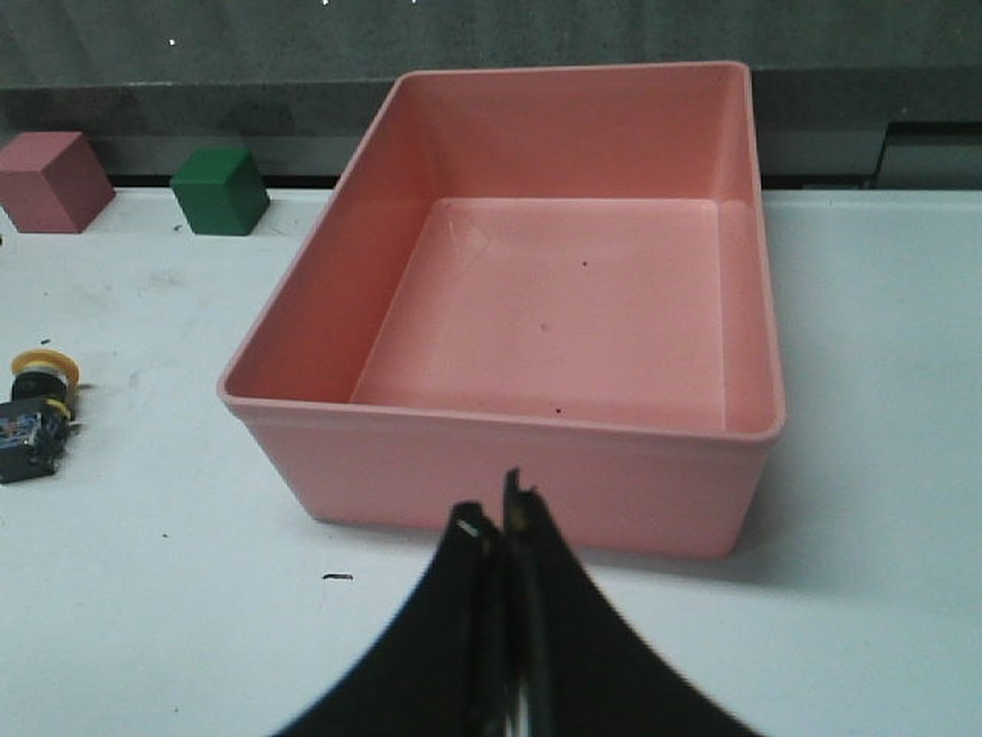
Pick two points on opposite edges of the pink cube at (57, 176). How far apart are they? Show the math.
True span ≈ 8.2 cm
Opposite edges: (57, 132), (57, 232)
Apparent span = 232 − 132 = 100 px
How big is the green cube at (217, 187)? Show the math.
True span ≈ 7.2 cm
Opposite edges: (203, 149), (235, 234)
Apparent span = √((235 − 203)² + (234 − 149)²) = 91 px
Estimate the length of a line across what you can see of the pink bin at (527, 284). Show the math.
True span ≈ 23.7 cm
Opposite edges: (264, 310), (772, 310)
Apparent span = 772 − 264 = 508 px
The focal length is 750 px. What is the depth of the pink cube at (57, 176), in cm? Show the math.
Depth = focal length × true span ÷ apparent span = 750 × 8.2 ÷ 100 = 61.5 cm
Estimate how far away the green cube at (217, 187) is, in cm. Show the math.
Depth = focal length × true span ÷ apparent span = 750 × 7.2 ÷ 91 = 59.3 cm
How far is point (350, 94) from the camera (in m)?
0.573
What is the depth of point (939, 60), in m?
0.490
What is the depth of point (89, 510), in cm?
42.9
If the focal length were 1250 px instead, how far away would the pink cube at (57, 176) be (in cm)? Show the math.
Depth = focal length × true span ÷ apparent span = 1250 × 8.2 ÷ 100 = 102.5 cm
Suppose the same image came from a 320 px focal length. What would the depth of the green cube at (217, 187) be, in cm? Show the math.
Depth = focal length × true span ÷ apparent span = 320 × 7.2 ÷ 91 = 25.3 cm
